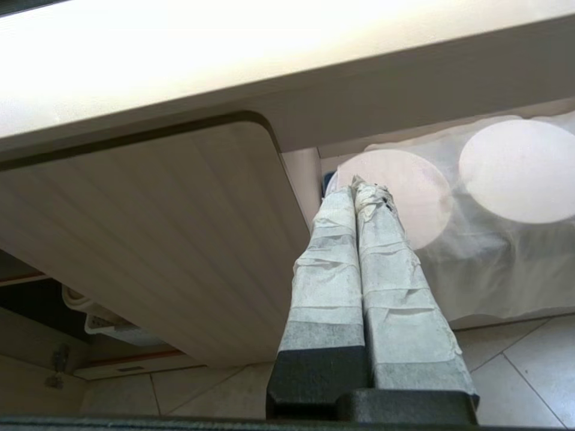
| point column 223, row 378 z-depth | 44 in |
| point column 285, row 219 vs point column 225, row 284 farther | Point column 225, row 284 |
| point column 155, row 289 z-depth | 26 in |
